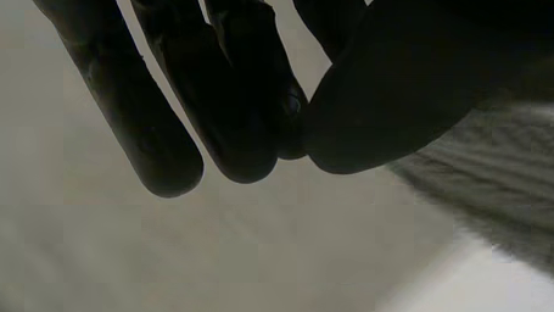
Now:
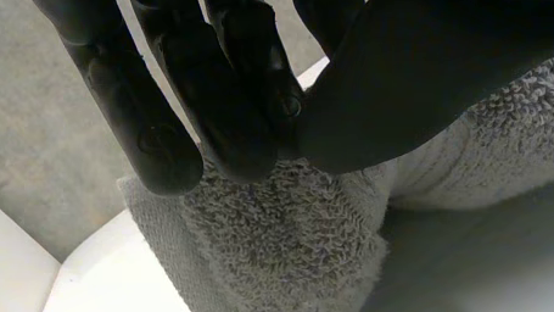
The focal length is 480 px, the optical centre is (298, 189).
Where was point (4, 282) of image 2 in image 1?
out of view
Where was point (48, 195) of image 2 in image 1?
out of view
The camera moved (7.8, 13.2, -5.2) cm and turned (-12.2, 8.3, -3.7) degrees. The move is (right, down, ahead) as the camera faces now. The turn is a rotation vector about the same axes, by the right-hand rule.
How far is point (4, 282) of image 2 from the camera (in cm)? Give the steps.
Same point in image 1: out of view, so can't triangulate
Depth by eye: about 57.7 cm
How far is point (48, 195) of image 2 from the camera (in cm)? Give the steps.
Same point in image 1: out of view, so can't triangulate
Depth by eye: about 70.3 cm
